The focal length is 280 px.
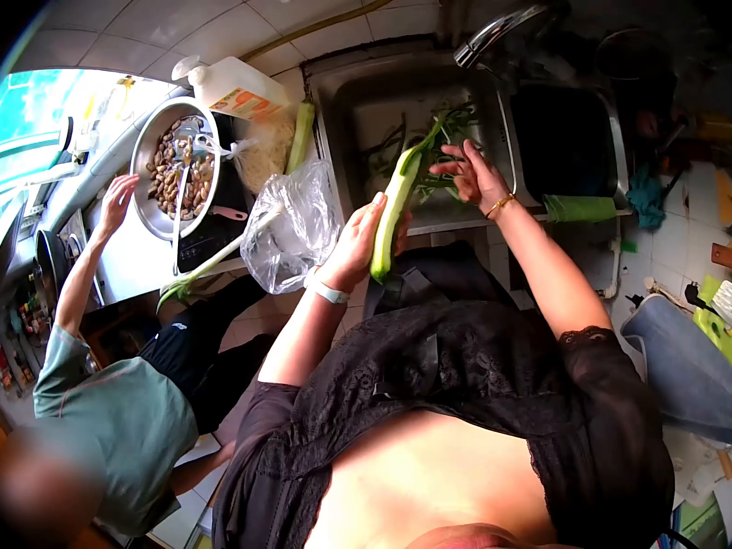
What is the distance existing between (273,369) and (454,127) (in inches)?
27.63

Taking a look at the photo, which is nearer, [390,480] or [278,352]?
[390,480]

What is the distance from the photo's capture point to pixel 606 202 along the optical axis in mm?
479

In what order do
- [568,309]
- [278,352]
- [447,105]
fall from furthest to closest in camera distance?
[447,105] → [278,352] → [568,309]

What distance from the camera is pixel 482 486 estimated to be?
150 mm

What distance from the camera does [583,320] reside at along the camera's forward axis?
0.924 ft

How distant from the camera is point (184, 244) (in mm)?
643

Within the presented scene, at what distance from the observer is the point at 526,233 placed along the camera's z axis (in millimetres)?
359

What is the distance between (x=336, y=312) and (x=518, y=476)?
1.037 ft

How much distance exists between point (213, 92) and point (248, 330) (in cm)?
101.3

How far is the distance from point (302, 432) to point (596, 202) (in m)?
0.738

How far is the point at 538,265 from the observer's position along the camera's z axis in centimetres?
34.8

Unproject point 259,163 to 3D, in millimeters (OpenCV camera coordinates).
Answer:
(-222, -233, 521)

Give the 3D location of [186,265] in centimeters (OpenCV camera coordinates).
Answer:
(-49.5, -3.2, 66.0)

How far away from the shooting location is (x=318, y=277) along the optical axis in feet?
1.228

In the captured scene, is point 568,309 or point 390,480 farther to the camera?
point 568,309

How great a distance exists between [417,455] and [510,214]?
0.349m

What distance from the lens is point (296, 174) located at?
1.747ft

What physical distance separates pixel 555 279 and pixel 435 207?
46.6 centimetres

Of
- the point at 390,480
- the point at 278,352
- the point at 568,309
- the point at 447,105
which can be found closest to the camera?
the point at 390,480

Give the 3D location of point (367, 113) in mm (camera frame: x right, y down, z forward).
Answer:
(-2, -437, 672)

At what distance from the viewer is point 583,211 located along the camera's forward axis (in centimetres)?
47.4
